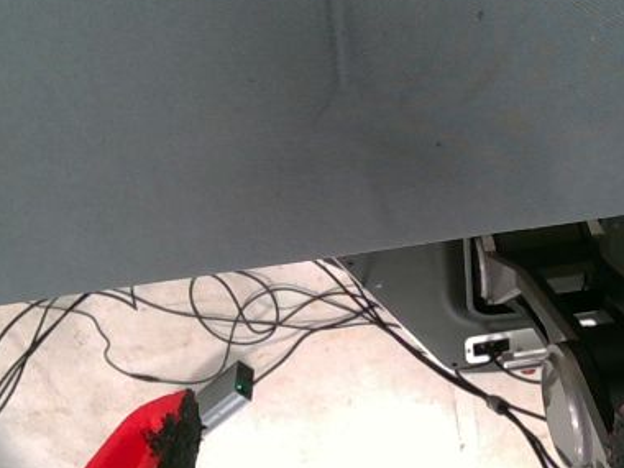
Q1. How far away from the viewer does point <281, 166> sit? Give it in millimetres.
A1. about 237 millimetres

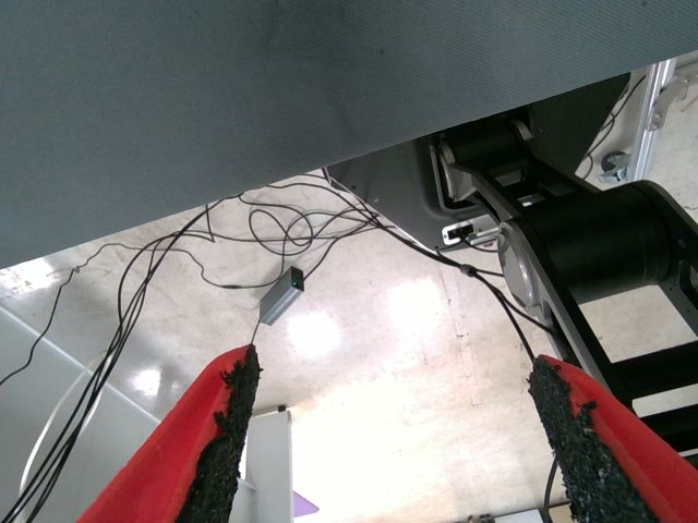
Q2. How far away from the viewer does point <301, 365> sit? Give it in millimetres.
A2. about 1826 millimetres

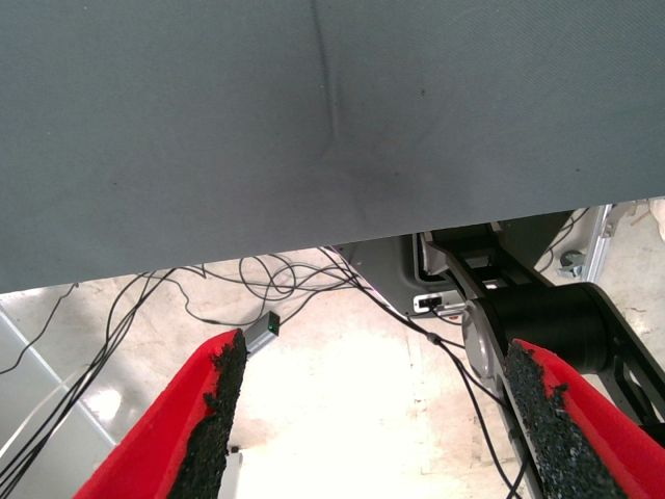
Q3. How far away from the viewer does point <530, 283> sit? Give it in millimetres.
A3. about 609 millimetres

